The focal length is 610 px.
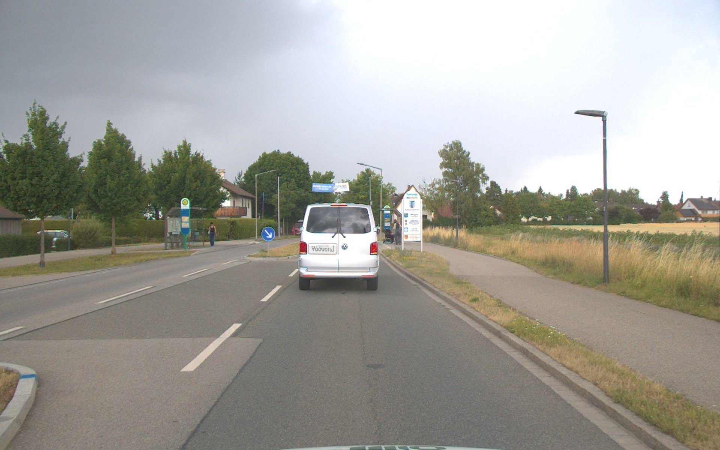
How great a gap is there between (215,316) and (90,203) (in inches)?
982

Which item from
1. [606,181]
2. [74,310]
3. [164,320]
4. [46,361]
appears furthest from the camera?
[606,181]

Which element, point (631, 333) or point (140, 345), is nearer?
point (140, 345)

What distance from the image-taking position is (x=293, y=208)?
75.9m

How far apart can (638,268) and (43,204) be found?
2221cm

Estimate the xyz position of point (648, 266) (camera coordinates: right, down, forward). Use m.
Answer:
(6.68, 1.02, 14.29)

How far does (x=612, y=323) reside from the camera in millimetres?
9608

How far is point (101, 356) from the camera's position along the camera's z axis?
6.88m

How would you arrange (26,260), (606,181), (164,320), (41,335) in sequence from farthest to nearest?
(26,260) → (606,181) → (164,320) → (41,335)

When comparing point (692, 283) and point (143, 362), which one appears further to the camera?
point (692, 283)

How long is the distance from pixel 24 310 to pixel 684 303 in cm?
1226

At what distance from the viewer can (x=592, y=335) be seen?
8.35 meters

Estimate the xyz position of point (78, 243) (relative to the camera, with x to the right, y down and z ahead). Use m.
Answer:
(-18.86, 1.39, 39.79)

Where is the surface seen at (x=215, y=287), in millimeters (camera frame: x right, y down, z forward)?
(-3654, 1522, 14697)

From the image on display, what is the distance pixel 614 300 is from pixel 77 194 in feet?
71.3

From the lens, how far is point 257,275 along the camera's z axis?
59.7 feet

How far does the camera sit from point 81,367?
6388 millimetres

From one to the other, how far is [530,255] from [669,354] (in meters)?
17.3

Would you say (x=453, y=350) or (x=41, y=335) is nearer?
(x=453, y=350)

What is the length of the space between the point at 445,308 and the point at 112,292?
774cm

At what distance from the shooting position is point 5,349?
7.32m

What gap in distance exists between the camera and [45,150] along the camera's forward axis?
25.0 meters

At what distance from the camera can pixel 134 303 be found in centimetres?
1165
